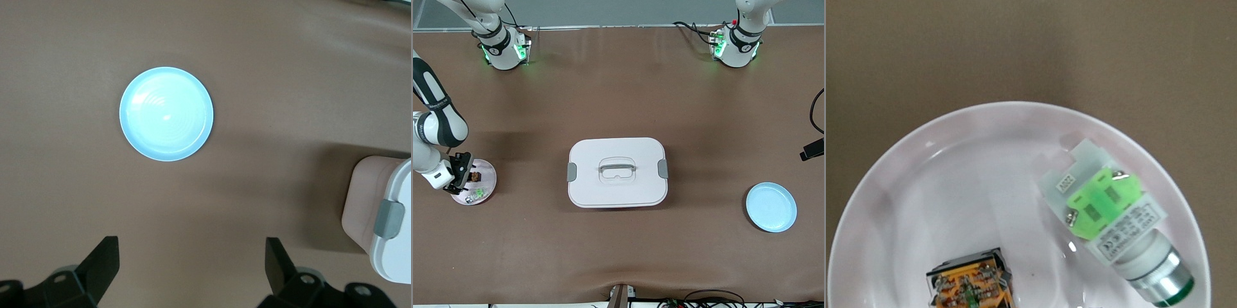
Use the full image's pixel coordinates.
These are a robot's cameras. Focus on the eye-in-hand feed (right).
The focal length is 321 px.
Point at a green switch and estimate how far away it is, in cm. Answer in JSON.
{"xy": [1116, 224], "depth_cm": 13.9}
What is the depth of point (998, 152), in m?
0.16
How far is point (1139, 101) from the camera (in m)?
0.17
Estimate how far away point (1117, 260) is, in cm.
14.4
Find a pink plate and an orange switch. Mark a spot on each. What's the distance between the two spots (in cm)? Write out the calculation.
Pink plate: pixel (898, 182), depth ≈ 16.3 cm
Orange switch: pixel (973, 307), depth ≈ 14.5 cm
Offset across the image ≈ 7.1 cm
Depth offset = 16.3 − 14.5 = 1.8 cm
Straight-line distance = √(offset across the image² + depth offset²) = √(7.1² + 1.8²) = 7.3 cm
